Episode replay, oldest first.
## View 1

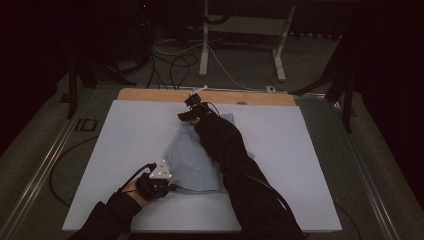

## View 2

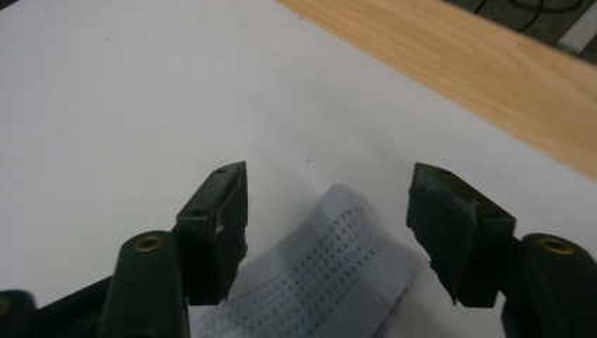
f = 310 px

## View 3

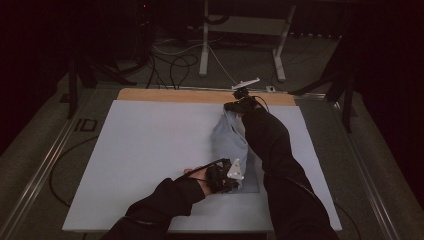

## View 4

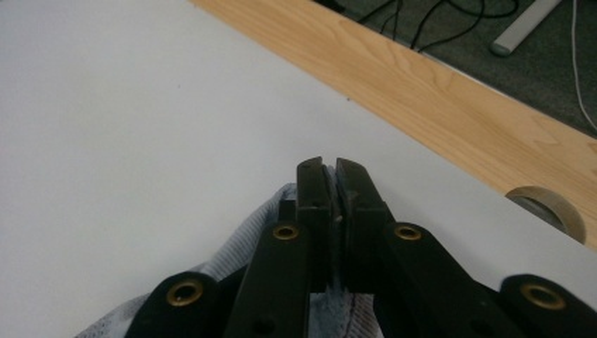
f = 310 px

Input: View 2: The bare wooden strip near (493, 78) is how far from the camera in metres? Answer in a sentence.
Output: The range from the camera to the bare wooden strip near (493, 78) is 0.198 m.
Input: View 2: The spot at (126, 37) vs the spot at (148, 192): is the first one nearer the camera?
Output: Nope.
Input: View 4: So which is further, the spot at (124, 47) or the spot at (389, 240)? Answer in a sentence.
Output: Between the spot at (124, 47) and the spot at (389, 240), the greater distance from the camera belongs to the spot at (124, 47).
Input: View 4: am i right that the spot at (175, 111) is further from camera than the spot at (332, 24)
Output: Nope.
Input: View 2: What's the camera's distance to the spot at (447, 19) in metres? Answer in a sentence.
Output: The photo places the spot at (447, 19) at a depth of 0.226 m.
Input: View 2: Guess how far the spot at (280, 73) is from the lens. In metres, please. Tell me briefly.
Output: The depth of the spot at (280, 73) is 0.189 m.
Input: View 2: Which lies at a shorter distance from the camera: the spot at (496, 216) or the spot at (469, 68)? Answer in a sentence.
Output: Between the spot at (496, 216) and the spot at (469, 68), the one more in the foreground is the spot at (496, 216).
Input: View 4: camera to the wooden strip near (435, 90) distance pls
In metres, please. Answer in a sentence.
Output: From the lens, the wooden strip near (435, 90) is about 0.263 m away.
